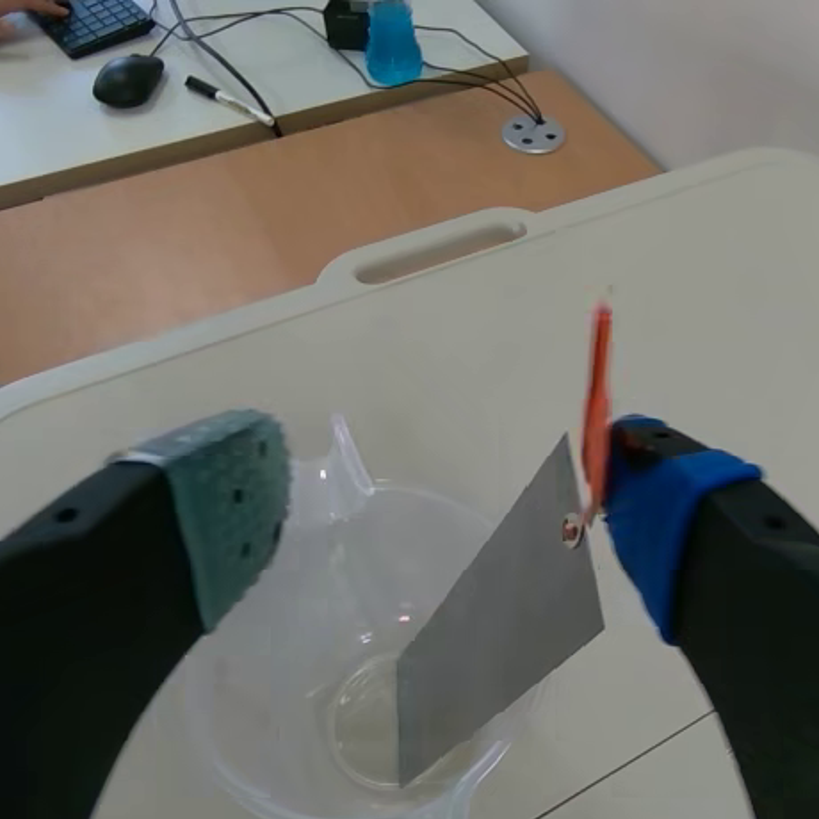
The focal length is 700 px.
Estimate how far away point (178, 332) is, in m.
0.345
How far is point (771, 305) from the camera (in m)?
0.384
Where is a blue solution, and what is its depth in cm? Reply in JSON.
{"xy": [394, 57], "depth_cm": 84.3}
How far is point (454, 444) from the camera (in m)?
0.325
